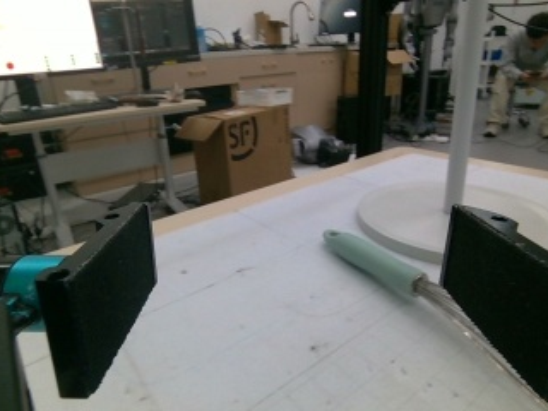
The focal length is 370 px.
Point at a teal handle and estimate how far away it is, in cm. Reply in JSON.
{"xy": [353, 249], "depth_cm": 34.4}
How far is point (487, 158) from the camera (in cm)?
281.7
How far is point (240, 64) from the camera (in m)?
2.871
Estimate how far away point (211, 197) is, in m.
2.111
